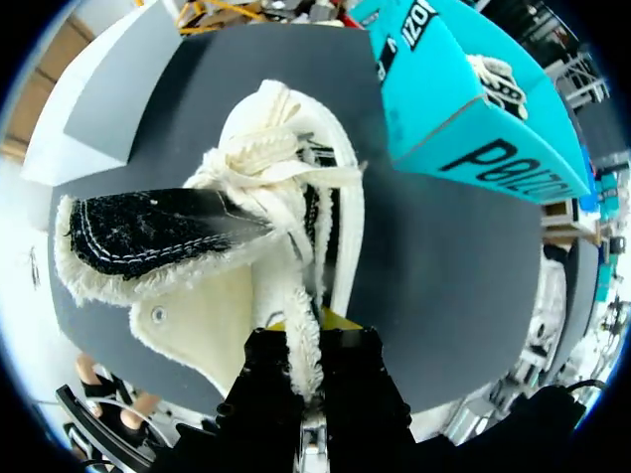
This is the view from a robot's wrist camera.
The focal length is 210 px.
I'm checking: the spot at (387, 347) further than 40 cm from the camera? No.
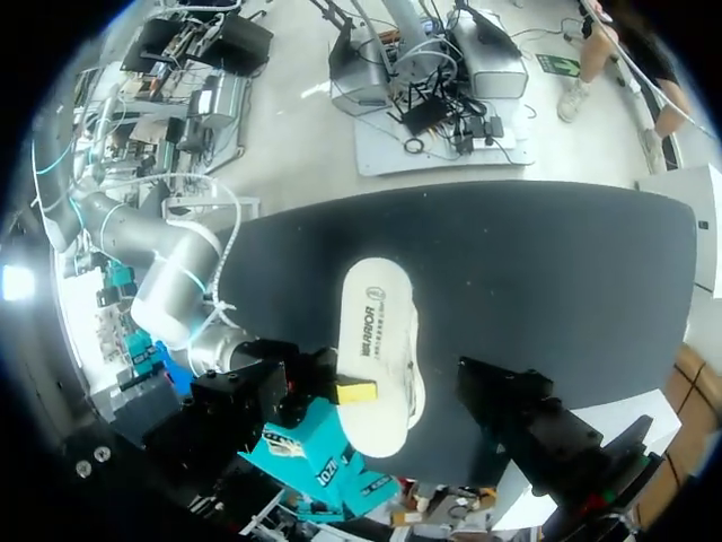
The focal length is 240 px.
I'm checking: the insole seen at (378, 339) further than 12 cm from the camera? Yes.
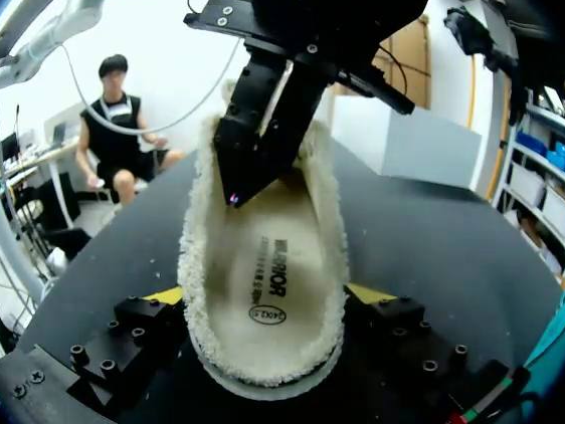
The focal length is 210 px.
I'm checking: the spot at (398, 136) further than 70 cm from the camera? No.
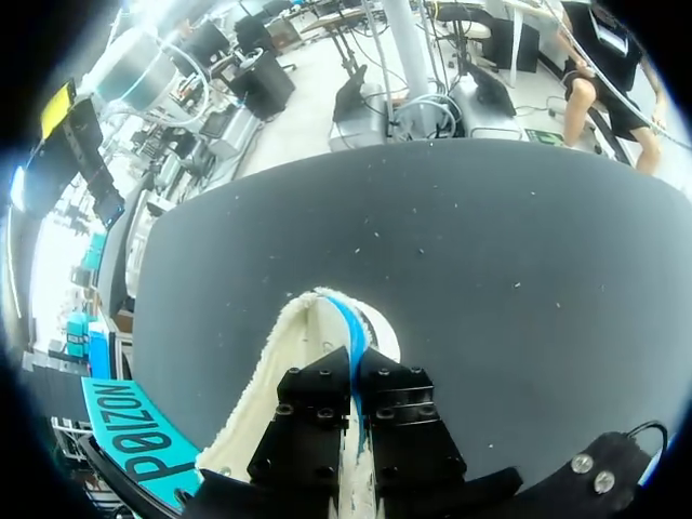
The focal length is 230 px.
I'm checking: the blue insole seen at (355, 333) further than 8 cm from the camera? Yes.
